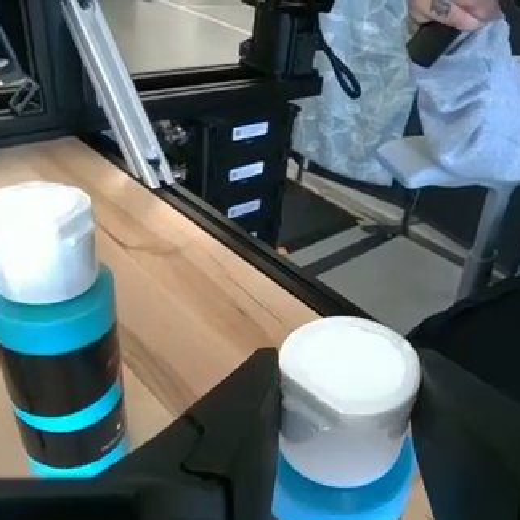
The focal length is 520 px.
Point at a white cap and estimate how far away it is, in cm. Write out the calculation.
Location: (34, 215)
Edge pixels: (26, 184), (56, 302)
Apparent span = sqrt((56 - 26)^2 + (302 - 184)^2) = 122 px
Physical span: about 3.2 cm
Depth = focal length * physical span / apparent span = 520 * 3.2 / 122 = 13.6 cm
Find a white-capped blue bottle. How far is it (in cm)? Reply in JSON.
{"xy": [48, 288], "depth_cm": 13.0}
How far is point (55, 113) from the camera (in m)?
0.387
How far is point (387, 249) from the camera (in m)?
2.031
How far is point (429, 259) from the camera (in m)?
2.014
